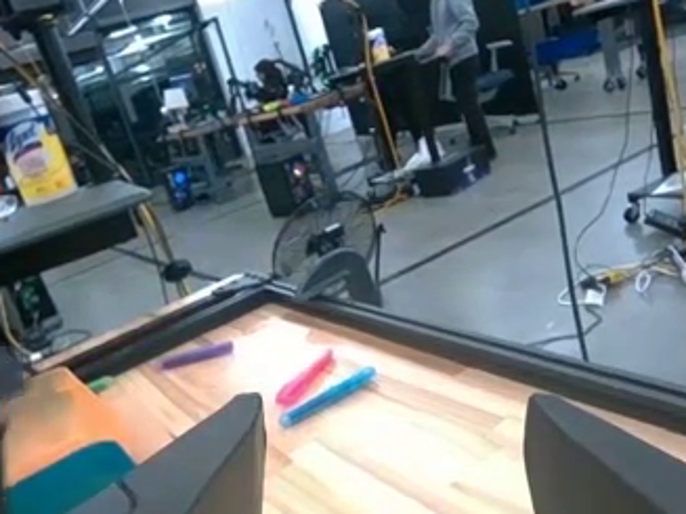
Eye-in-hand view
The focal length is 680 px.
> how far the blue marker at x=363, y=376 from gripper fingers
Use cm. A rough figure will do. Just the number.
44
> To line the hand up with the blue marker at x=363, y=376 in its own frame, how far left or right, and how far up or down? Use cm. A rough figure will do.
1 to the right, 19 down
